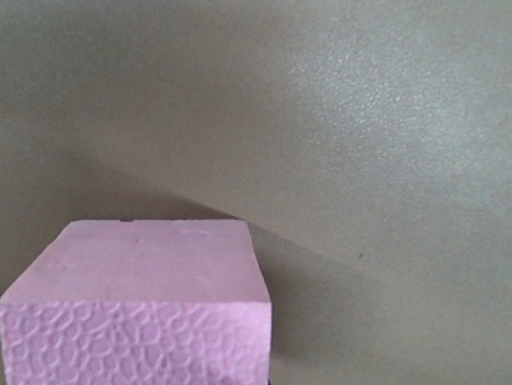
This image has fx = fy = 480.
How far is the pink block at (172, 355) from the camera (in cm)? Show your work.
Physical size: about 5.8 cm
Endpoints: (3, 355), (268, 355)
Size in the image = 268 - 3 = 265 px
Depth = focal length * physical size / size in the image = 480 * 5.8 / 265 = 10.5 cm
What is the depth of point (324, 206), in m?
0.156
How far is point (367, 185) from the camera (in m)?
0.153
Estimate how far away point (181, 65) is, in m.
0.150
